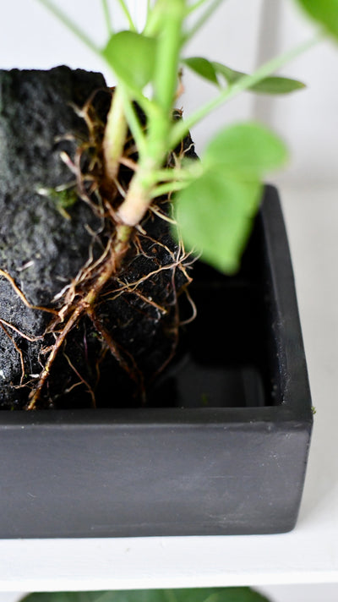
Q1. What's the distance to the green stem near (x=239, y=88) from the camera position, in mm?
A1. 345mm.

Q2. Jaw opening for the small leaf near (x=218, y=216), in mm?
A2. 28mm.

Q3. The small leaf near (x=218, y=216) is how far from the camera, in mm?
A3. 310mm.

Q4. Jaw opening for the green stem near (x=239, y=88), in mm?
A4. 3mm.

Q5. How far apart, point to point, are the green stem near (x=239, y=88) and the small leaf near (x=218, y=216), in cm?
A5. 5.6cm.

